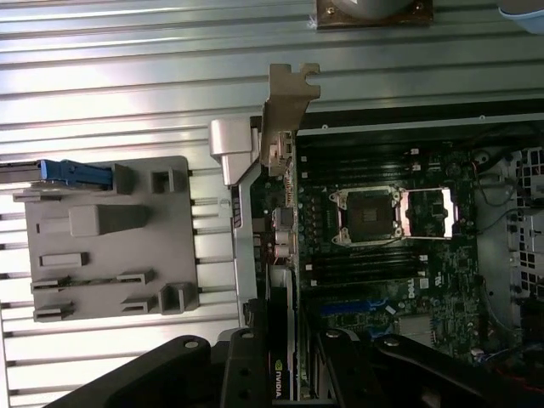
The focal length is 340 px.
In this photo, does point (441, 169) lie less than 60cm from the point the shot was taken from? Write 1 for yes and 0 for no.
1
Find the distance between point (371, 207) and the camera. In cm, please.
43.5cm
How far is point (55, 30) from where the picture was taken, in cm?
44.4cm
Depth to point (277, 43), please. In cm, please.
45.0cm
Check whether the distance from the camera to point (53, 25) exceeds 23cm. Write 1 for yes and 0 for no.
1
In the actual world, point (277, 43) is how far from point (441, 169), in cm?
27.6cm
